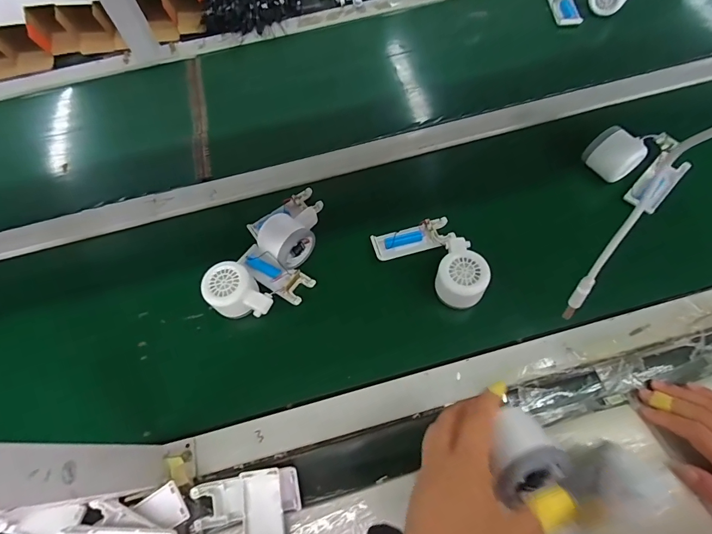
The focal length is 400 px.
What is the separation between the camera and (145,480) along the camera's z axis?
0.40 metres

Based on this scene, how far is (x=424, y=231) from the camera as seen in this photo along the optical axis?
52.0 cm

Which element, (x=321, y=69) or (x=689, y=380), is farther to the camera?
(x=321, y=69)

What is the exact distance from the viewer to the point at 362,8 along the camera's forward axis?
0.73m

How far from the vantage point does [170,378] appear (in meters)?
0.50

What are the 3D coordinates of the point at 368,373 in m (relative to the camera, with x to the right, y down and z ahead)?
(0.018, 0.158, 0.598)

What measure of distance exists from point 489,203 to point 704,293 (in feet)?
0.98

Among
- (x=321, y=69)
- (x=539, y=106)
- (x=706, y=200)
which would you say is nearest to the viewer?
(x=539, y=106)

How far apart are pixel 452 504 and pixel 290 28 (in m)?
0.79

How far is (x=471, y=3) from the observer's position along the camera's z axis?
74.3cm

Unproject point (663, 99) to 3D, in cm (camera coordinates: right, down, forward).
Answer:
(37.1, -20.2, 47.0)

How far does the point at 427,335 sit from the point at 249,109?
0.49 metres

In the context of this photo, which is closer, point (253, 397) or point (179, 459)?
point (179, 459)

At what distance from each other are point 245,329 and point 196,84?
17.31 inches

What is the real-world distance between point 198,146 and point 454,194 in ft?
1.42

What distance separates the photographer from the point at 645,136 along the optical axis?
0.55m

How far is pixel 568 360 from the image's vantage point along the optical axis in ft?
1.47

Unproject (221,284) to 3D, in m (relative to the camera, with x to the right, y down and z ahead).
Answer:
(-0.159, 0.021, 0.468)

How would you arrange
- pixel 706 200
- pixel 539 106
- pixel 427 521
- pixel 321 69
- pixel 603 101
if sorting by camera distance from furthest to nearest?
pixel 706 200, pixel 321 69, pixel 539 106, pixel 603 101, pixel 427 521

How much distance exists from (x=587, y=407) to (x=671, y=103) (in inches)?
14.64

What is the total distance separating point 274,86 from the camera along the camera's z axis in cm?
70.2

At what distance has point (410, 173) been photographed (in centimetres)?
69.5

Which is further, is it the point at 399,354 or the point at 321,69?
the point at 321,69
